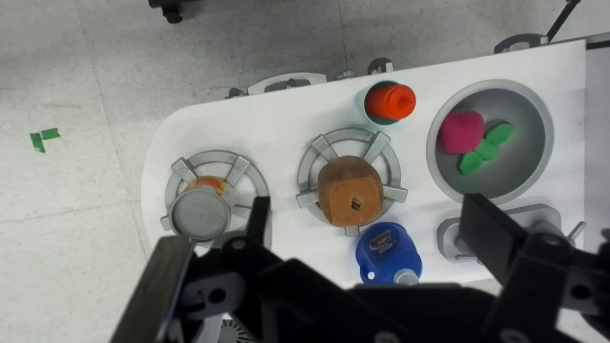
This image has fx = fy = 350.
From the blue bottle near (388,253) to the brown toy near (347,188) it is 89 mm.
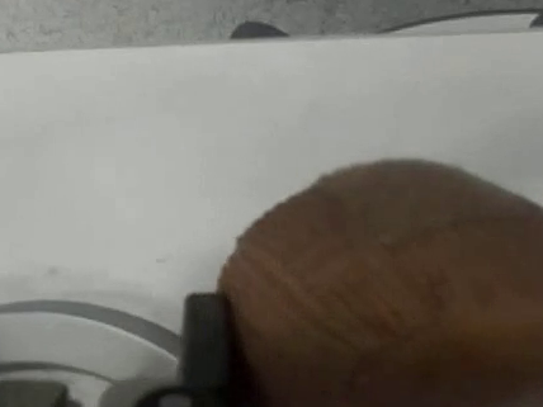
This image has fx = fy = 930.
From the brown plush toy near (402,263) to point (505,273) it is 17 mm.
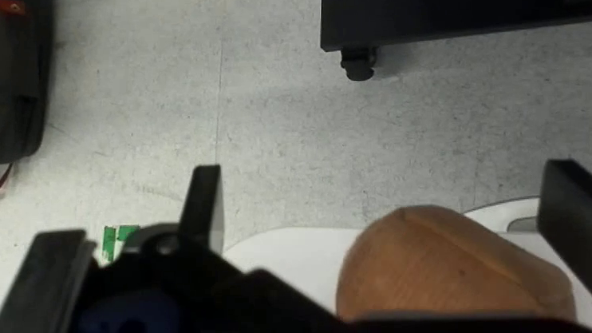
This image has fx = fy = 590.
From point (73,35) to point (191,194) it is 1000 mm.
